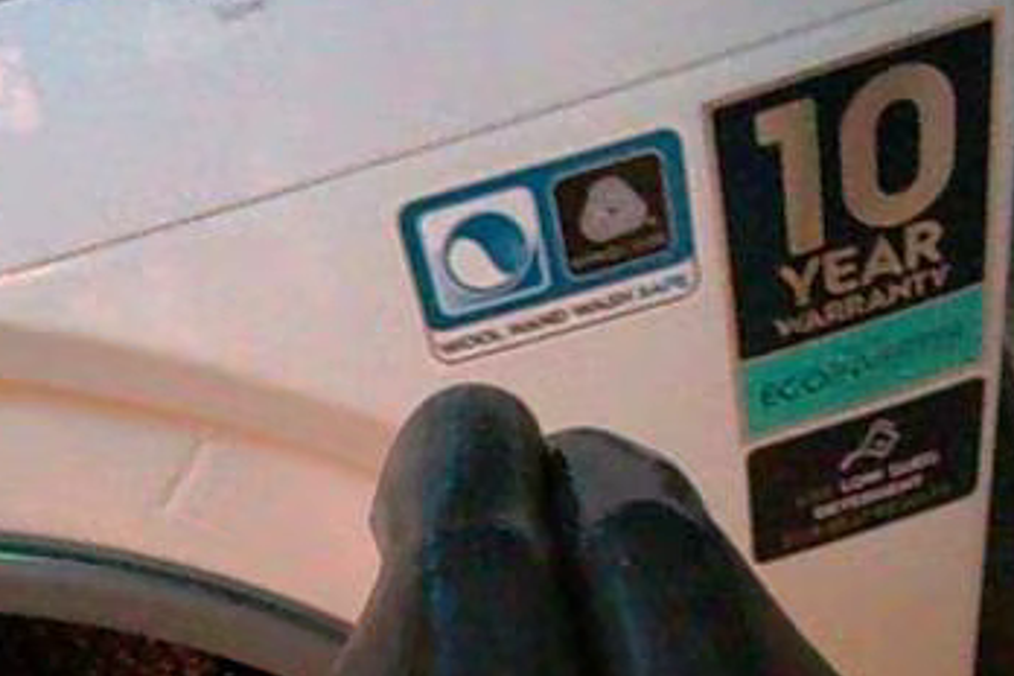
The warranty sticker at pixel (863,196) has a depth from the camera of 20 centimetres.
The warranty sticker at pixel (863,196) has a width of 5 centimetres.
